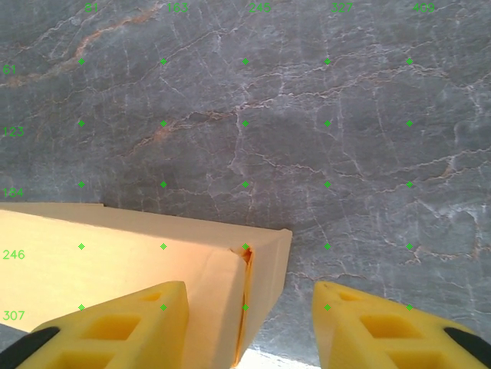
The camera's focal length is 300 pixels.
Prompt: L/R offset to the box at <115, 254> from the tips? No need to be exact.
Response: Left: 52 mm.

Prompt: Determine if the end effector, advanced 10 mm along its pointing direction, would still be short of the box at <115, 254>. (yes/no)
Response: Yes.

